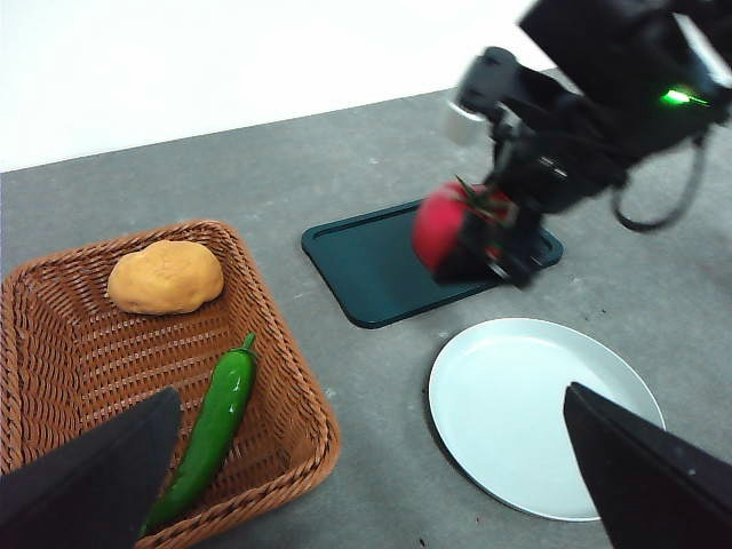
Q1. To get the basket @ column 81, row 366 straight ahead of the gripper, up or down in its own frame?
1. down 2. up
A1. 1

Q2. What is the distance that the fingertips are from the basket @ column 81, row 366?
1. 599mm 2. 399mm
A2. 2

